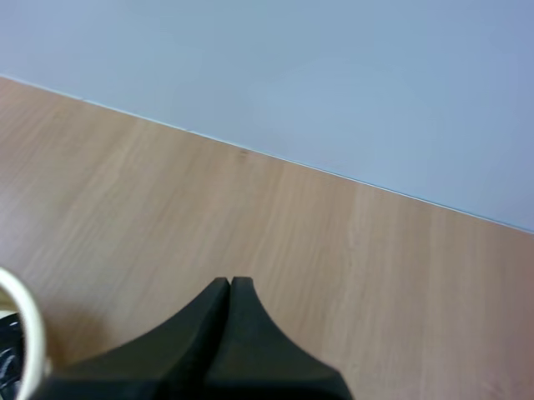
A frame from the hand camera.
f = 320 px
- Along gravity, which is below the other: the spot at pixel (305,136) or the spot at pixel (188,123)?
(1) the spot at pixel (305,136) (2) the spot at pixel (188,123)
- 2
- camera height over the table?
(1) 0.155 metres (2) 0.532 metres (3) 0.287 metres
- 3
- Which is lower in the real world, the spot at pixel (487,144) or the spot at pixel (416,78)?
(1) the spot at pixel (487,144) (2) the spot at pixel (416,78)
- 1
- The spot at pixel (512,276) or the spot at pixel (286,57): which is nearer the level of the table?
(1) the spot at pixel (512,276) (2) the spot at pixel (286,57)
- 1
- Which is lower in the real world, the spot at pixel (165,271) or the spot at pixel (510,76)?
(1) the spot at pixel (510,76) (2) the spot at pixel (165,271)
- 2
